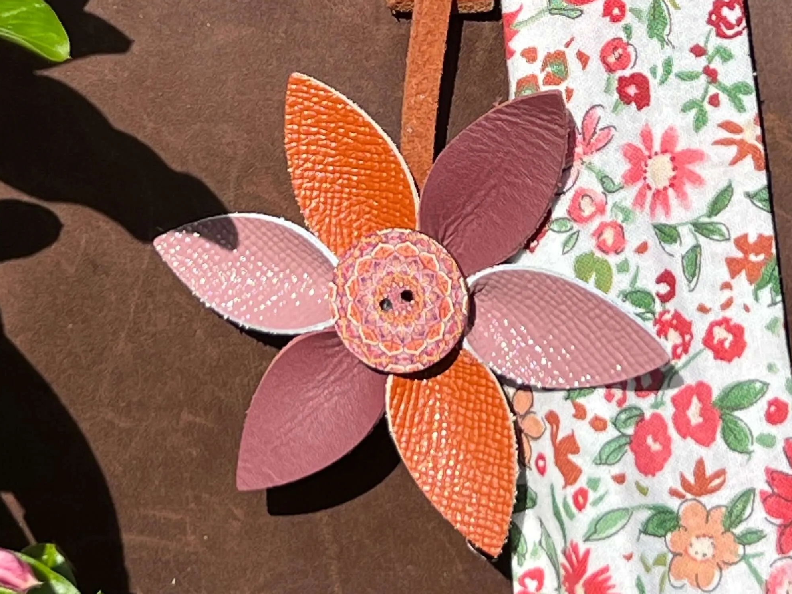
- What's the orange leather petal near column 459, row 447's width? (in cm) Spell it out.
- three centimetres
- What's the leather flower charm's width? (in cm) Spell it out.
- twelve centimetres
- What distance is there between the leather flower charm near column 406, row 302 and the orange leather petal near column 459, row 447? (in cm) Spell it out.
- four centimetres
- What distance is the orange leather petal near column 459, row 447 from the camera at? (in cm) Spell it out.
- fifty-five centimetres
